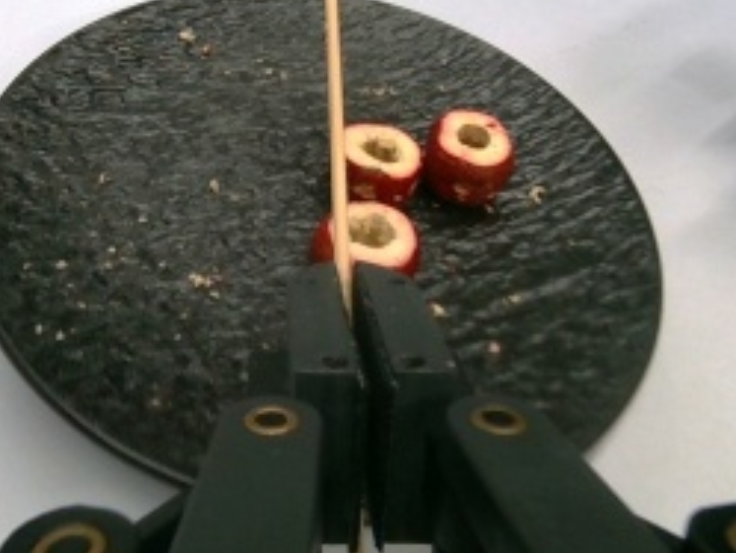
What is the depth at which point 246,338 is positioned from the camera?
17.0 cm

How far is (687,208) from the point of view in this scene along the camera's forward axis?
265mm

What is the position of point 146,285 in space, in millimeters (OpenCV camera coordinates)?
(-61, 2, 171)

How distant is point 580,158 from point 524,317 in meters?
0.072

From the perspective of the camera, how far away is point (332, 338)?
85mm

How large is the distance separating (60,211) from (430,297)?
4.36 inches

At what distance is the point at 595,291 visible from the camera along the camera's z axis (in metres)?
0.201

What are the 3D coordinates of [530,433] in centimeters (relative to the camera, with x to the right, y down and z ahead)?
(1.7, 1.7, 7.1)

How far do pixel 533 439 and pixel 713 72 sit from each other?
321 mm

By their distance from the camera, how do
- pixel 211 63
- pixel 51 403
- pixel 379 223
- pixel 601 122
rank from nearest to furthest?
pixel 51 403 < pixel 379 223 < pixel 211 63 < pixel 601 122

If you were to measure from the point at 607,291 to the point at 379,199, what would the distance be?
72mm

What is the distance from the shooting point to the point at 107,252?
0.172 m

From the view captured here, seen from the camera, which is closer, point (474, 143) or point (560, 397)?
point (560, 397)

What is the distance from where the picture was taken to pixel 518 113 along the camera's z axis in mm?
246

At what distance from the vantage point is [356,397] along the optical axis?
0.079 meters

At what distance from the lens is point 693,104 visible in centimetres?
31.2

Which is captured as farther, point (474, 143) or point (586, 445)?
point (474, 143)
